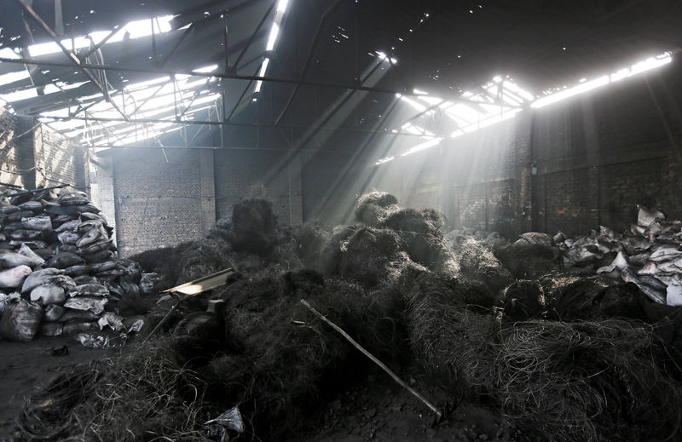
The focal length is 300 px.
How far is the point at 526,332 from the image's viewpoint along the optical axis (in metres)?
2.62

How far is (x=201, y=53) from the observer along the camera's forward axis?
284 inches

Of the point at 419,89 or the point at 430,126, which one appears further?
the point at 430,126

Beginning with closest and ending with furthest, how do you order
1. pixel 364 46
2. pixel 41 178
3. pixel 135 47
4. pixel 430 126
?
pixel 135 47 < pixel 364 46 < pixel 41 178 < pixel 430 126

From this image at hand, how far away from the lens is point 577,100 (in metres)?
7.86

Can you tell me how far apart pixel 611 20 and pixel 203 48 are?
8056 mm

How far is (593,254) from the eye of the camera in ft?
22.4

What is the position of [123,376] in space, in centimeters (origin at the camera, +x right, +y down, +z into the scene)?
(-182, 131, 253)

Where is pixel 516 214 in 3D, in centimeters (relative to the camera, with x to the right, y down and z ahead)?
(557, -22, 962)

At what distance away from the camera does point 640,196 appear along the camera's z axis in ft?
22.0

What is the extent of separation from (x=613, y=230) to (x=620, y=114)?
2.69 m

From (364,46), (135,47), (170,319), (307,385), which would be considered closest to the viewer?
(307,385)

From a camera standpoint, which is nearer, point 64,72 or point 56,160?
point 64,72

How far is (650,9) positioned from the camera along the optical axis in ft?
16.5

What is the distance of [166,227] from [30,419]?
13.4 meters

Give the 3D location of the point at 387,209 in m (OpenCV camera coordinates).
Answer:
(1.10, -0.26, 7.16)

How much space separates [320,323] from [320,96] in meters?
9.62

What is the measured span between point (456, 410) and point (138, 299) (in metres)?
5.95

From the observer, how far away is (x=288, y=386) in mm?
2799

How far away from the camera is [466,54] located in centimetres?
677

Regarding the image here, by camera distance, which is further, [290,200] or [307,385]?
[290,200]

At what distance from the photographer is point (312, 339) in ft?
10.1

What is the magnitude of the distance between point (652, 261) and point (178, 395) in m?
7.67
